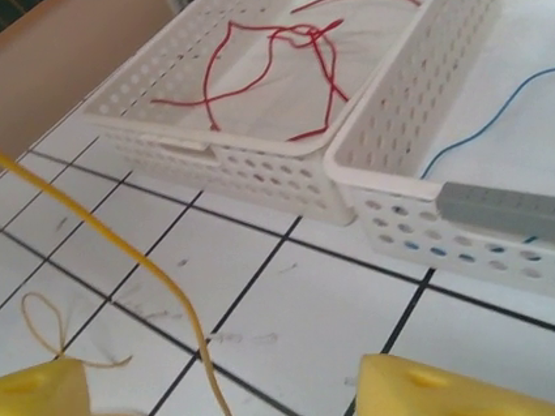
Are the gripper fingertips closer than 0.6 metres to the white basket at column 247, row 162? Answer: yes
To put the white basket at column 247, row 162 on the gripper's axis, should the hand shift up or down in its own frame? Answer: down
